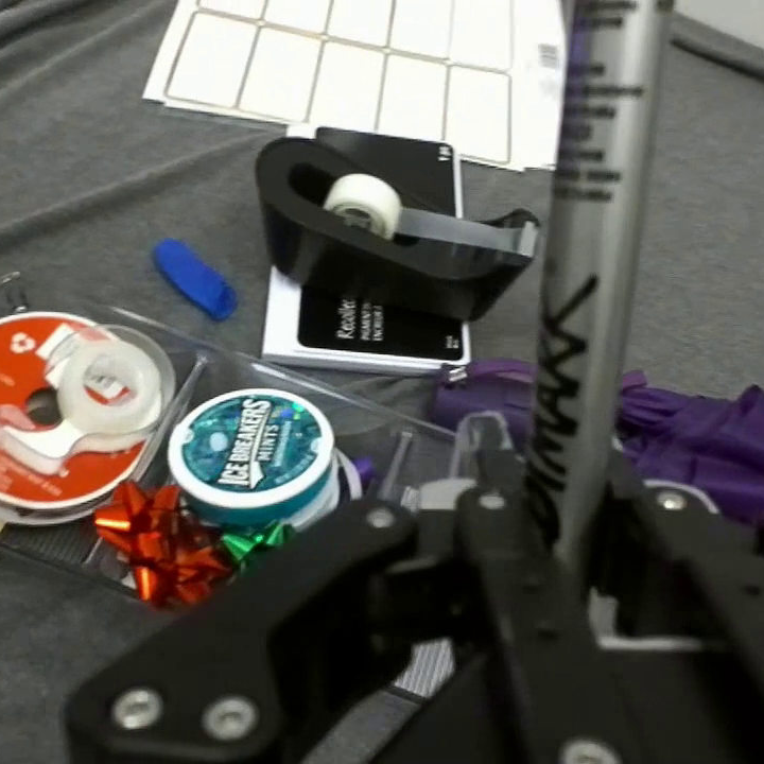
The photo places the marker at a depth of 119 millimetres.
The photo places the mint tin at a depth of 364 millimetres.
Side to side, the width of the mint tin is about 76 millimetres.
